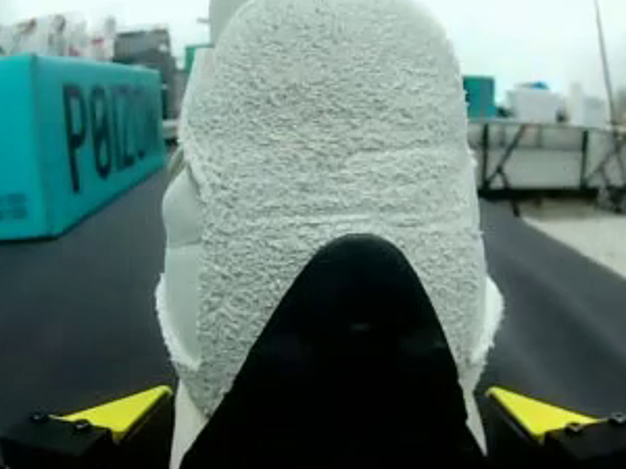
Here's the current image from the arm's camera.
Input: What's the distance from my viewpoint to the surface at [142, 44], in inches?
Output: 96.6 in
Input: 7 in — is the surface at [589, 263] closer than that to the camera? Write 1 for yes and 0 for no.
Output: 0
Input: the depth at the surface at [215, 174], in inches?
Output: 3.2 in
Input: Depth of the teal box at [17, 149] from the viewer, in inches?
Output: 11.8 in
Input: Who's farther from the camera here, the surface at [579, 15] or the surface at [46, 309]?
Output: the surface at [579, 15]
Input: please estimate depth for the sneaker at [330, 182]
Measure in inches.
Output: 3.1 in
